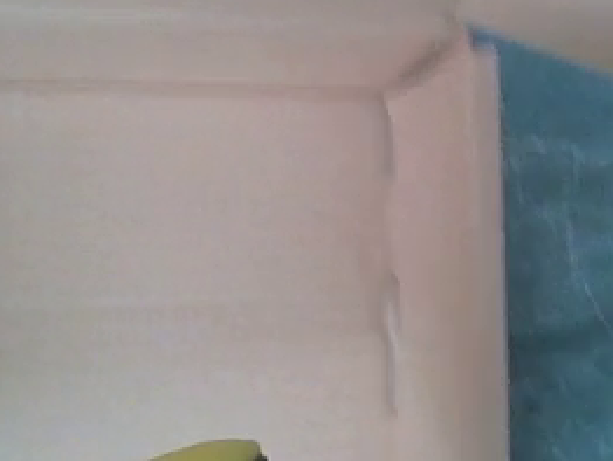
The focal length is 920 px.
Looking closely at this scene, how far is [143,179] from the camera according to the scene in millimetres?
174

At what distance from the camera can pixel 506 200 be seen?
0.183 metres

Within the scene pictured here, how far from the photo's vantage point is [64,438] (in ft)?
0.575

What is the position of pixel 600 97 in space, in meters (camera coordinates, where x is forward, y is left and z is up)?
(0.180, -0.060, 0.027)

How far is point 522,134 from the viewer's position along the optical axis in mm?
184

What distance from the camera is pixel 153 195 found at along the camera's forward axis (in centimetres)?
17.4

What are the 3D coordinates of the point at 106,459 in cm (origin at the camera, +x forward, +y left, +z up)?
(17.6, 3.5, -4.1)

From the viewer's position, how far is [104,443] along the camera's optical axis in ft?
0.576

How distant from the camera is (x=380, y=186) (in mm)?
177

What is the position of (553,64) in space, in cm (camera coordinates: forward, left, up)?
(18.4, -5.1, 3.4)

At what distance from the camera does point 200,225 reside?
0.175 meters

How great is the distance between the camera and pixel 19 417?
175 mm
